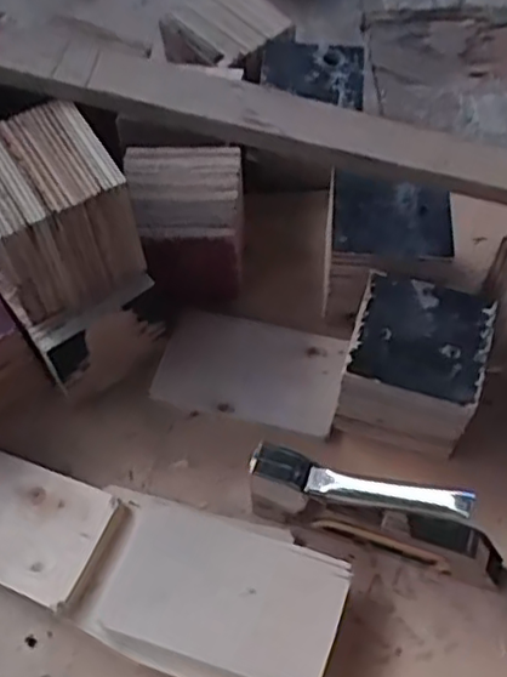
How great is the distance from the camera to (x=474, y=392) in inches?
19.02

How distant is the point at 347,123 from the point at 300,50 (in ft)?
0.58

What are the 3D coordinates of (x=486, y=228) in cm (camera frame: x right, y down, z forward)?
(20.0, -9.4, 64.0)

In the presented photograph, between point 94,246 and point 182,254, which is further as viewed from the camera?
point 182,254

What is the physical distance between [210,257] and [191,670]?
287 millimetres

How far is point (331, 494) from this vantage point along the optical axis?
0.46 metres

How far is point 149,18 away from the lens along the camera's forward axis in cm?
85.2

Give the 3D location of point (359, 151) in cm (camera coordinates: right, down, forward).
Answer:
(7.0, -12.4, 49.8)

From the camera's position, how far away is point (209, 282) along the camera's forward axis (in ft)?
1.93

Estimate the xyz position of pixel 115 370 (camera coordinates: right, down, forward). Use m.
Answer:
(-0.103, 0.024, 0.569)

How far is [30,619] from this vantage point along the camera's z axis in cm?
50.7

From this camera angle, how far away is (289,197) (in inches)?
26.52

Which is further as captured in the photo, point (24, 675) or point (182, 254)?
point (182, 254)

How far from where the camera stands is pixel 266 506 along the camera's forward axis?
0.54m

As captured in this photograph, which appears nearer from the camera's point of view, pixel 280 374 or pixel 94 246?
pixel 94 246

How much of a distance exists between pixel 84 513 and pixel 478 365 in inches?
11.05

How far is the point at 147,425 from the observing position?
0.58m

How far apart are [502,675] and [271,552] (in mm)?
171

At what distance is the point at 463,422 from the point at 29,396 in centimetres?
30.9

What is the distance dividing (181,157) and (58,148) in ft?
0.42

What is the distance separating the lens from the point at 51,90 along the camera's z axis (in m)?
0.49
